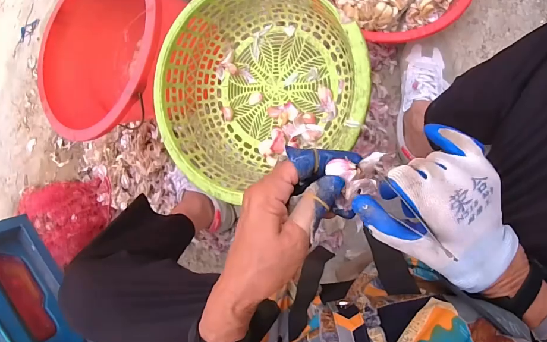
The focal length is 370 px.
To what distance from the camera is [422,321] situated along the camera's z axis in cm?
25.9

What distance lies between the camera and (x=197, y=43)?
596 millimetres

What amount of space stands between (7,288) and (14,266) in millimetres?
56

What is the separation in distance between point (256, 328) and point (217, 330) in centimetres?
6.4

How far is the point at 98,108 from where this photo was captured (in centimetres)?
85.4

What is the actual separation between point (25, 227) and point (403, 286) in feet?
2.508

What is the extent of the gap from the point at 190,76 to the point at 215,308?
430 millimetres

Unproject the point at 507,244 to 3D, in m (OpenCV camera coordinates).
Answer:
(0.192, 0.056, 0.253)

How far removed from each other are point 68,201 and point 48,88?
399mm

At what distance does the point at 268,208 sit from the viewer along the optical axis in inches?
11.64

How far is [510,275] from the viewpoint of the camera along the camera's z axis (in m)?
0.253

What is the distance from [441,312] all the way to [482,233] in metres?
0.072

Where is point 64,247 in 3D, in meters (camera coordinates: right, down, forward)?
(-0.650, 0.209, 0.977)

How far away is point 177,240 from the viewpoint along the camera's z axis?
71.9 cm

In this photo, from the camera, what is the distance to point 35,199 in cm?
104.1

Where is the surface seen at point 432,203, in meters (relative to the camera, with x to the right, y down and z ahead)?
(0.117, 0.022, 0.252)

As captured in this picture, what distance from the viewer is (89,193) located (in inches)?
41.68

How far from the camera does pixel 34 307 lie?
0.610 meters
